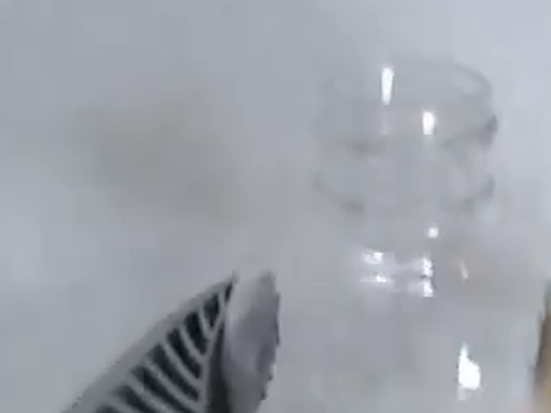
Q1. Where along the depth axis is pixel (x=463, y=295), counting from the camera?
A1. From the viewpoint of this photo, pixel (x=463, y=295) is 12.8 cm away.

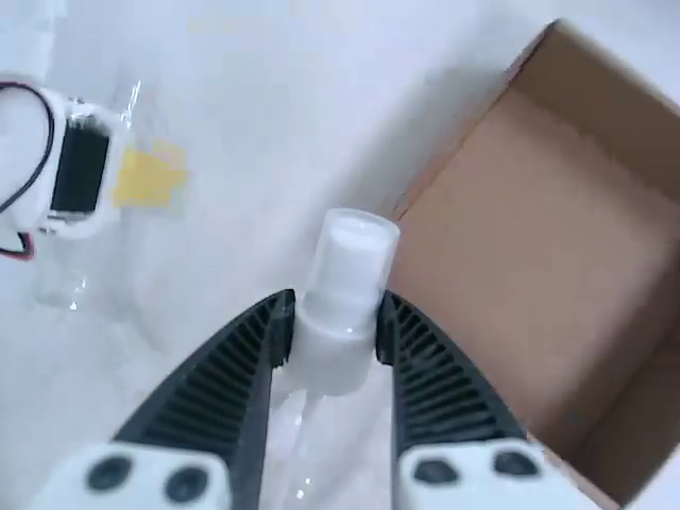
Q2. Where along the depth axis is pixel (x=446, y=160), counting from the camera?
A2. From the viewpoint of this photo, pixel (x=446, y=160) is 25.2 cm away.

